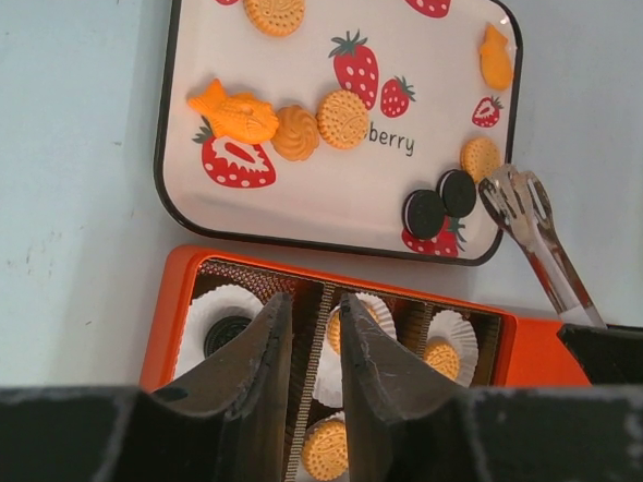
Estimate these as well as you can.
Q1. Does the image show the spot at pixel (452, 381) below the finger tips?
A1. Yes.

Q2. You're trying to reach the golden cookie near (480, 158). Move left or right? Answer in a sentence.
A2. For alignment with the golden cookie near (480, 158), the direction of travel is right.

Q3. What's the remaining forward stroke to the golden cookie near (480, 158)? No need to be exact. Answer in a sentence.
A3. Along where the gripper points, the separation between its tips and the golden cookie near (480, 158) is 28 centimeters.

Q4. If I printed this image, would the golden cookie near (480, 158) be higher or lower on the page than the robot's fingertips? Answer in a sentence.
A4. The golden cookie near (480, 158) is higher in the image.

